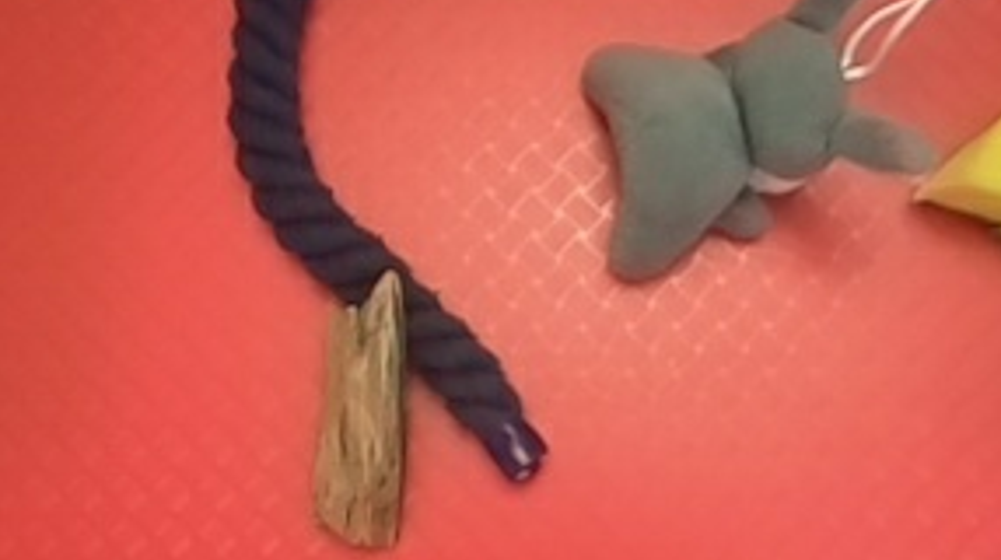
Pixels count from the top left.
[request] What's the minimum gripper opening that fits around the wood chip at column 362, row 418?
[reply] 2.0 cm
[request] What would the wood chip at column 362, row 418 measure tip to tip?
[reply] 6.1 cm
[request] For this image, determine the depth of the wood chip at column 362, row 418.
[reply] 27.1 cm
